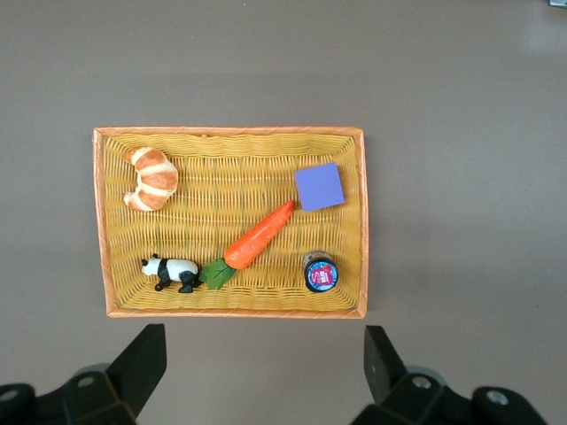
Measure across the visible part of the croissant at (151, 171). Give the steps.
Actual size ≈ 9.6 cm
Edge pixels: (151, 147), (151, 210)
Size in pixels = 210 - 147 = 63 px
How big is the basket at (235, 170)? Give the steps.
Actual size ≈ 39.7 cm
Edge pixels: (97, 222), (367, 222)
Size in pixels = 367 - 97 = 270 px
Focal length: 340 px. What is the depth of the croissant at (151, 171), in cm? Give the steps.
Distance = focal length · actual size / size in pixels = 340 · 9.6 / 63 = 51.8 cm
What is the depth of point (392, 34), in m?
0.544
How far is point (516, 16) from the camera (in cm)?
54.2
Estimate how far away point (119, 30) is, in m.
0.546
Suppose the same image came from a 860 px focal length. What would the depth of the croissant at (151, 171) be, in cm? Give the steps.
Distance = focal length · actual size / size in pixels = 860 · 9.6 / 63 = 131.0 cm
